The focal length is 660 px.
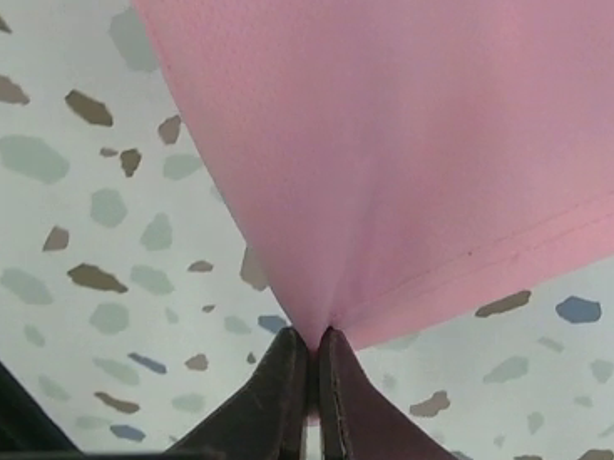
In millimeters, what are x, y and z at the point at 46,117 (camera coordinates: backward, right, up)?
(-190, -74, 32)

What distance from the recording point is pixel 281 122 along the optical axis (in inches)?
7.03

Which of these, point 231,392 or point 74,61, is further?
point 231,392

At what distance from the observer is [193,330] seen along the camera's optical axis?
0.242 meters

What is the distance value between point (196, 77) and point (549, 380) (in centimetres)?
16.8

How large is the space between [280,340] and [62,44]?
10.1cm

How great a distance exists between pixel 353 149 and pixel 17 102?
95mm

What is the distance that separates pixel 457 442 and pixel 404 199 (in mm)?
135

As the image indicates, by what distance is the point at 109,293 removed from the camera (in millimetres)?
234

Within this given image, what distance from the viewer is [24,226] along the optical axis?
217 mm

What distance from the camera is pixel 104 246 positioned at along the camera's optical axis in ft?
0.720

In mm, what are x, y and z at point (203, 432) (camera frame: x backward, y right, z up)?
(-84, -13, -26)

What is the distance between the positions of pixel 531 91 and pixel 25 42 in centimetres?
13.2

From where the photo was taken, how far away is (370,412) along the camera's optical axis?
0.092 meters

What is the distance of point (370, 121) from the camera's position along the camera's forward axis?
6.85 inches

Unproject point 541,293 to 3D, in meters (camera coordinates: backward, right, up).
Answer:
(-0.215, 0.077, -0.021)

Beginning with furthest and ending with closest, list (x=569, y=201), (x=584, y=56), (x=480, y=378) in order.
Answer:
(x=480, y=378) → (x=569, y=201) → (x=584, y=56)

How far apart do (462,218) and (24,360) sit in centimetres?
18.3

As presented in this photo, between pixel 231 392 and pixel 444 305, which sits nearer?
pixel 444 305

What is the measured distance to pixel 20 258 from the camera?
0.227 metres

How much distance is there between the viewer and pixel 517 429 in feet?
0.864

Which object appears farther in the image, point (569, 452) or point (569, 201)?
point (569, 452)

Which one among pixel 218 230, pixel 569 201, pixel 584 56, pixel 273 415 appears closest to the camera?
pixel 273 415
